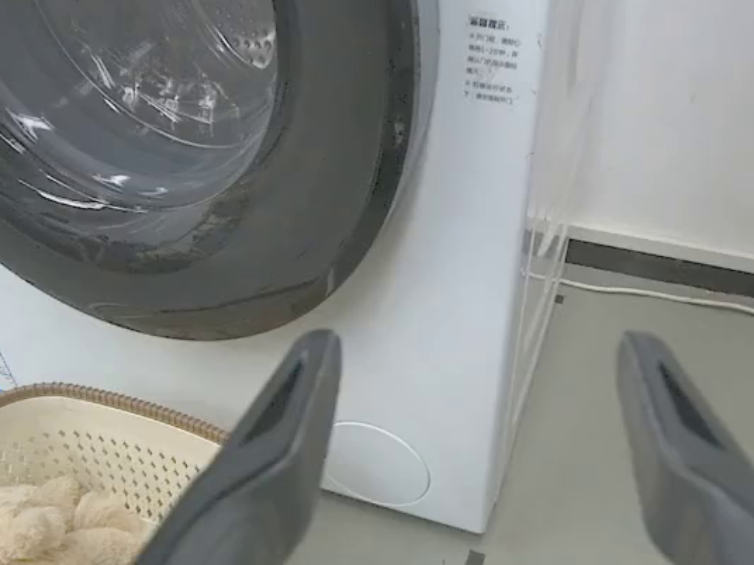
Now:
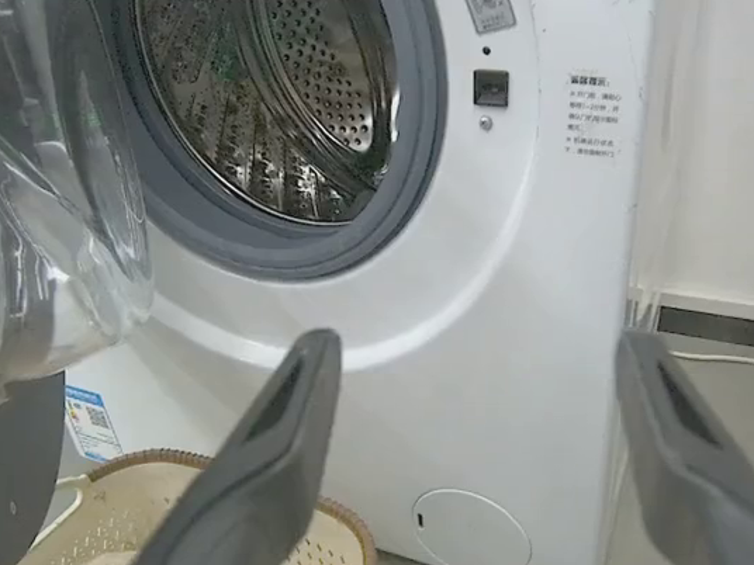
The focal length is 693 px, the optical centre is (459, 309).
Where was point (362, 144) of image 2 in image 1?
[265, 62]
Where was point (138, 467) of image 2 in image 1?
[30, 400]
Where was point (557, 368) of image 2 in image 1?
[455, 309]
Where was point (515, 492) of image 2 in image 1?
[415, 425]
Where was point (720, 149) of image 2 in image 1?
[634, 84]
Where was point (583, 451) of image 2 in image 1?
[479, 388]
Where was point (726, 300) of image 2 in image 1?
[632, 234]
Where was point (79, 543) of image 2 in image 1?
out of view
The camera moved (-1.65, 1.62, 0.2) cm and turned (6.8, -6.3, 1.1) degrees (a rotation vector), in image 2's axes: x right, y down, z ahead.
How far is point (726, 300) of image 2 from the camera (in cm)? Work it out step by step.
In image 1: (632, 234)
Lens distortion: small
Corrected for the turn = (632, 234) rotated by (-6.8, 6.3, -1.1) degrees = (714, 311)
Disparity in x = 714 - 726 = -12 px
Pixels from centre = 714 - 459 = 255 px
Depth = (focal length * move right - pixels from centre * move ahead) / disparity = (693 * (-1.65) - 255 * 0.2) / (-12) = (-1143.45 - 51) / (-12) = -1194.45 / (-12) = 99.5 cm
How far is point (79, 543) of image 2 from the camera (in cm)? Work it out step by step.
In image 1: out of view, so can't triangulate
Depth by eye: about 59.9 cm
